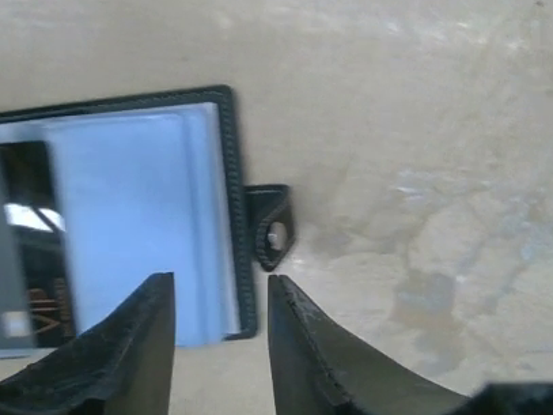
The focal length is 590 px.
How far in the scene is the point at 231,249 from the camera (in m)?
0.236

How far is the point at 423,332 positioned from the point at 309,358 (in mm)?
177

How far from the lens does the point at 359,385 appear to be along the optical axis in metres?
0.080

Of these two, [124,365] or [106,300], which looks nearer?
[124,365]

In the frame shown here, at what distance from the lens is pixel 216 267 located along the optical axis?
0.236 m

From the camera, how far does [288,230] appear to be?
0.241 meters

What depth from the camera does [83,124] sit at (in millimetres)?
219

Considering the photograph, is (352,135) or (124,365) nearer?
(124,365)

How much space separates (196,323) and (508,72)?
0.512 feet

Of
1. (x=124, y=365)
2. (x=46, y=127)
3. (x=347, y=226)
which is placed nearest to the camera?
(x=124, y=365)

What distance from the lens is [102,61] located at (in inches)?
8.73

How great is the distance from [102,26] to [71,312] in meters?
0.115

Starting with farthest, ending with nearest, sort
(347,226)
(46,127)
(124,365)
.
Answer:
(347,226) > (46,127) > (124,365)

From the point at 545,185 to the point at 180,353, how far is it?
16.4 centimetres

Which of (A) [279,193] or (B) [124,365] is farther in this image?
(A) [279,193]

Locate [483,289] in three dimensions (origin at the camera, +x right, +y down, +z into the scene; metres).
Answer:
(0.084, 0.033, 0.252)

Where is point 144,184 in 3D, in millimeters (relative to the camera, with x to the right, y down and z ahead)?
(-52, -9, 226)

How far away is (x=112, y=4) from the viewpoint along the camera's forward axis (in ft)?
0.710

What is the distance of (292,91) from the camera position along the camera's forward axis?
228 millimetres

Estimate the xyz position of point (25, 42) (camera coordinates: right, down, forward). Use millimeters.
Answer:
(-97, -63, 218)

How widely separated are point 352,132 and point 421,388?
16.3 cm

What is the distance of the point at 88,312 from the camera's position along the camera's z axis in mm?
237

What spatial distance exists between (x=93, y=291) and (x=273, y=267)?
74 mm
